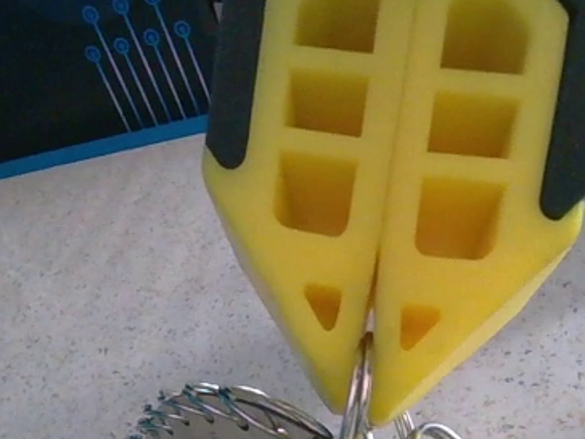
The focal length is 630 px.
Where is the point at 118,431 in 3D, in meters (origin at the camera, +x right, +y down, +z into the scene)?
(-0.103, 0.124, 0.356)

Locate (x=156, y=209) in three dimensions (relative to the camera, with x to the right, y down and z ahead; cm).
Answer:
(-12.1, -0.8, 56.4)

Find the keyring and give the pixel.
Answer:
(357,402)

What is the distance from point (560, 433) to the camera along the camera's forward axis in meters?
0.28

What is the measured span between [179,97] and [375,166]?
67.4cm

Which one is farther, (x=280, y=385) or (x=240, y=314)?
(x=240, y=314)

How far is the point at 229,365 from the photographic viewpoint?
1.228 feet

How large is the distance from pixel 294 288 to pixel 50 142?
772mm

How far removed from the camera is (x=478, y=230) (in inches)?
3.48

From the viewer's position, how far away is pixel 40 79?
73.9 cm

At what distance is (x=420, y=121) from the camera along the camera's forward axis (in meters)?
0.08

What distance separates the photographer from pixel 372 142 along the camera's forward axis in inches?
3.26

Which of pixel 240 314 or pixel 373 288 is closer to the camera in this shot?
pixel 373 288

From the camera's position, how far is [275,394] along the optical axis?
346 millimetres

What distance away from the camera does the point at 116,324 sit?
443mm

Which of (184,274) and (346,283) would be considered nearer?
(346,283)

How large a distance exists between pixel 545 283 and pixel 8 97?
654 mm

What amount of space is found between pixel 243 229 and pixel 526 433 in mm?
247
